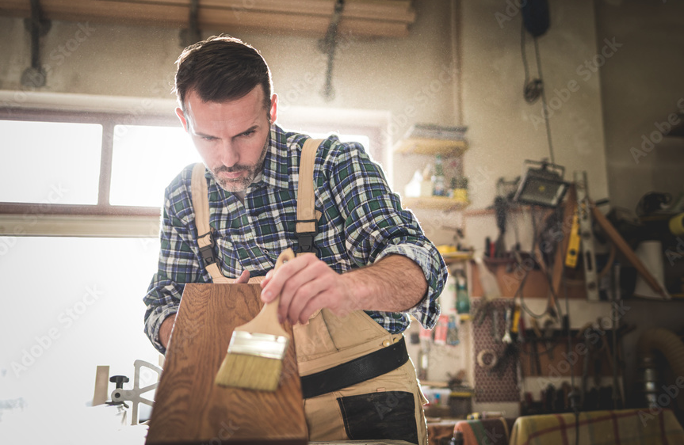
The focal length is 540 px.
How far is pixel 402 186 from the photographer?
382 centimetres

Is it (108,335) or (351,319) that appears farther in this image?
(108,335)

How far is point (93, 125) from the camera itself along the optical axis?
12.7 ft

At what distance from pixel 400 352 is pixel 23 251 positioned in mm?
3205

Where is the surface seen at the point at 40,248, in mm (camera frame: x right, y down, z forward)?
(-2012, 173, 3640)

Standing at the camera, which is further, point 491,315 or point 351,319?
point 491,315

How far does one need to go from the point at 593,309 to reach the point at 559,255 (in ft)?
1.44

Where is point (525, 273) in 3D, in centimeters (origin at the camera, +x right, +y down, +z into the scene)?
(127, 35, 366)

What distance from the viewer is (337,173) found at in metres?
1.34

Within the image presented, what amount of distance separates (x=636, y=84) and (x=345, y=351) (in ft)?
13.5

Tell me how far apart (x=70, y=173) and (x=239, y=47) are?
9.45 feet

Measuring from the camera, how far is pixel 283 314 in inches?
33.5

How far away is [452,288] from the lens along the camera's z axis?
3572mm

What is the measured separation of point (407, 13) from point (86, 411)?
3.24m

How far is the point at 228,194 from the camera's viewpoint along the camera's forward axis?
1476 mm

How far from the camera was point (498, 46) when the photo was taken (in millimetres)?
4039

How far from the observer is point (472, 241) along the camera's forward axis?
3.70 meters

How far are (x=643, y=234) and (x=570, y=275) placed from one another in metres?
0.68

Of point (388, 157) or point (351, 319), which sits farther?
point (388, 157)

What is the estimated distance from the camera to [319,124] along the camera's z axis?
4.08 meters

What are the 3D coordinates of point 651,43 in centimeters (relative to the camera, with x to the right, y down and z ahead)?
(258, -150, 441)
